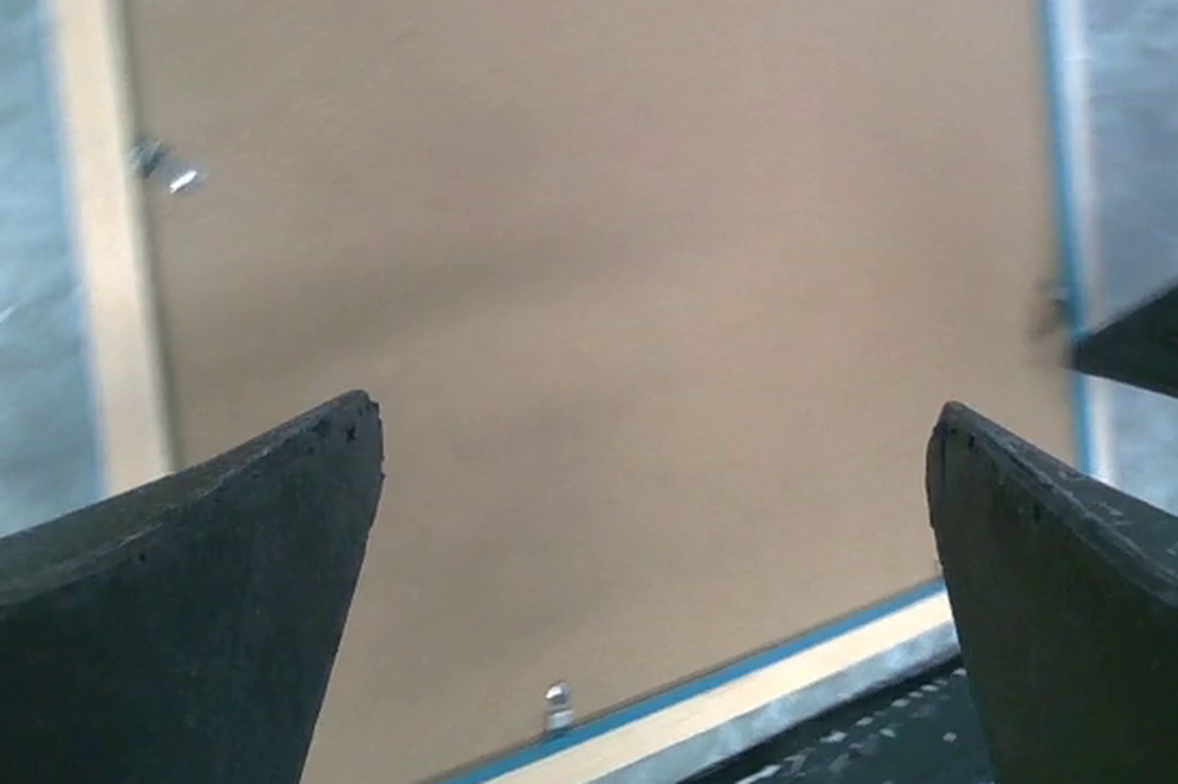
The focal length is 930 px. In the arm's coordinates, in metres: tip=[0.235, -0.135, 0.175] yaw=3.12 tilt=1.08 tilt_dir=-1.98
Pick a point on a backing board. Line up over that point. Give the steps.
Backing board: at (601, 106)
Where the gripper would land: (359, 388)
Error right in the image ≈ 0.081 m
Error up in the image ≈ 0.102 m
Image right, in the arm's axes = (cos(yaw), sin(yaw)) = (cos(3.12), sin(3.12)) = (-1.000, 0.022)
Image up, in the arm's axes = (-sin(yaw), cos(yaw)) = (-0.022, -1.000)
Move = error right · image right + error up · image up = 0.081 · (-1.000, 0.022) + 0.102 · (-0.022, -1.000) = (-0.083, -0.100) m
New position = tip + move = (0.235, -0.135) + (-0.083, -0.100) = (0.152, -0.235) m
Distance to move = √((-0.083)² + (-0.100)²) = 0.130 m
Lined up already (within 0.02 m)? 0.130 ≥ 0.02, so no
